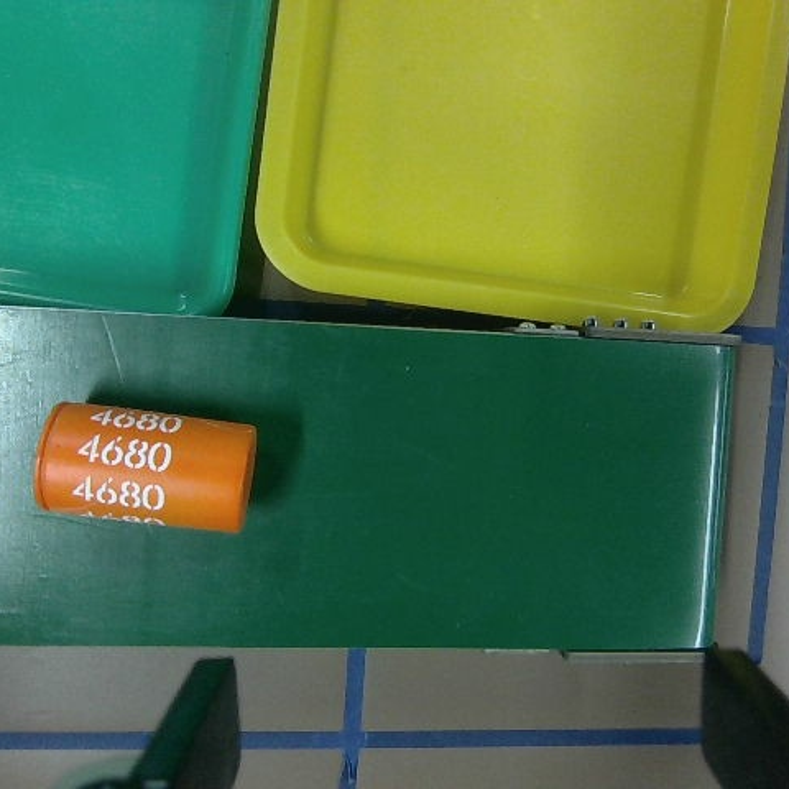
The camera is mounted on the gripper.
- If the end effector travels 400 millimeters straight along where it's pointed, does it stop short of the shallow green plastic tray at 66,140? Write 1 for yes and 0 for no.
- 0
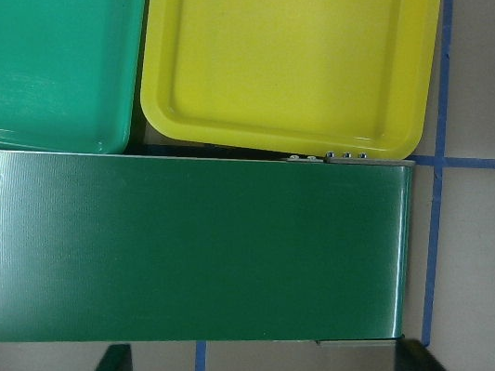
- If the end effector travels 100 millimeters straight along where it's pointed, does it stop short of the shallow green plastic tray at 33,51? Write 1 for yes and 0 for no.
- 1
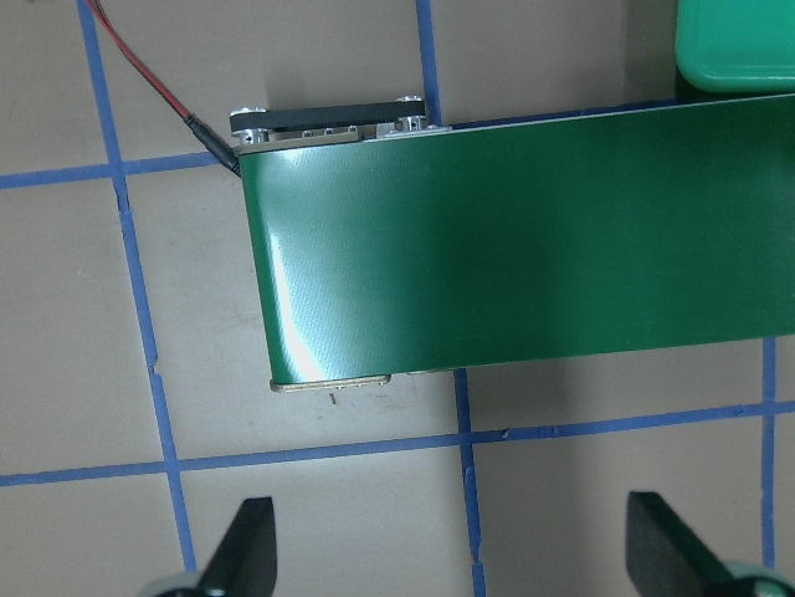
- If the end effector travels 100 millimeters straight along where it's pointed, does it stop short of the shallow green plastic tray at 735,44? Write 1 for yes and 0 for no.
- 1
